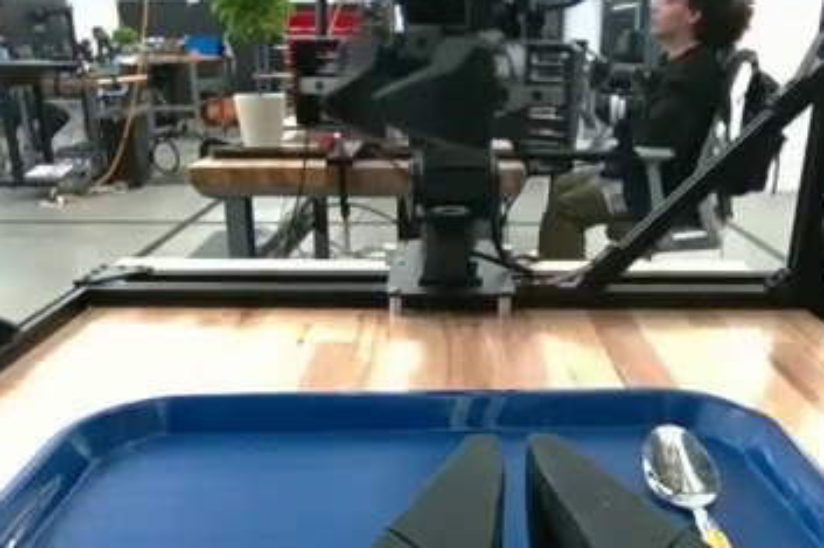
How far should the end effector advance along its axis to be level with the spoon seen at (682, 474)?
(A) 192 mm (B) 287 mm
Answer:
(B)
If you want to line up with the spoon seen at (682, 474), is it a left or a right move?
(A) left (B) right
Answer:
(B)
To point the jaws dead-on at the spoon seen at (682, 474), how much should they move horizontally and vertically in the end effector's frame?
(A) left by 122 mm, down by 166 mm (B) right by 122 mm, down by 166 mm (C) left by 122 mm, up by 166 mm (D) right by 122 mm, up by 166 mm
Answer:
(B)
